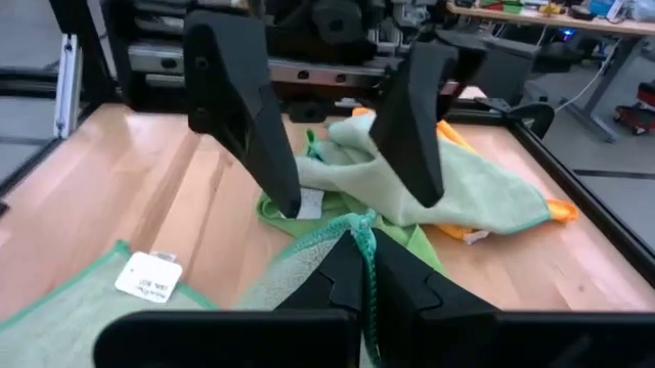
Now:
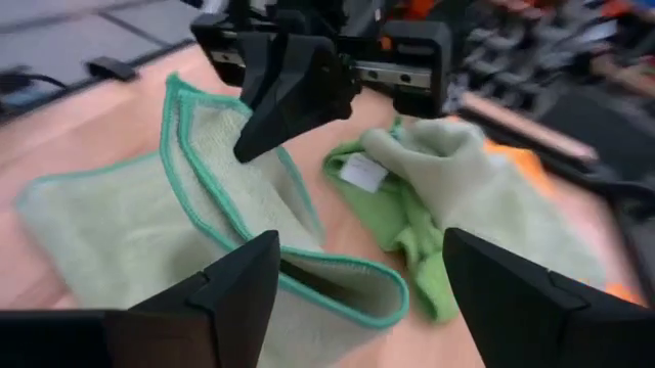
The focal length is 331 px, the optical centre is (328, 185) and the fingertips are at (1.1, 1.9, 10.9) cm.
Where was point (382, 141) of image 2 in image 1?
[304, 167]
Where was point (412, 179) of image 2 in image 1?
[351, 192]
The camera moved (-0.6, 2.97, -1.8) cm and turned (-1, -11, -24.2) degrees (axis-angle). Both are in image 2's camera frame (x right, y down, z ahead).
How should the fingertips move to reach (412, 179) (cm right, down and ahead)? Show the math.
Same point in image 1: (351, 192)
Lens distortion: small
Corrected for the turn = (351, 192) rotated by (1, 11, 24.2) degrees = (411, 209)
Disparity in y = 209 − 179 = 30 px
Pixels from centre = 209 − 185 = 24 px
Depth = (focal length × move down − pixels from centre × move ahead) / disparity = (331 × 2.97 − 24 × (-1.8)) / 30 = (983.07 − (-43.2)) / 30 = 1026.27 / 30 = 34.2 cm
Right of the camera = (x − centre x) × depth / focal length = (412 − 328) × 34.2 / 331 = 8.7 cm
Down from the camera = (y − centre y) × depth / focal length = (179 − 185) × 34.2 / 331 = -0.6 cm
From the fingertips = (right, down, depth) − fingertips = (8.7, -0.6, 34.2) − (1.1, 1.9, 10.9) = (7.6, -2.5, 23.3) cm
Is that point where the fingertips would close? no
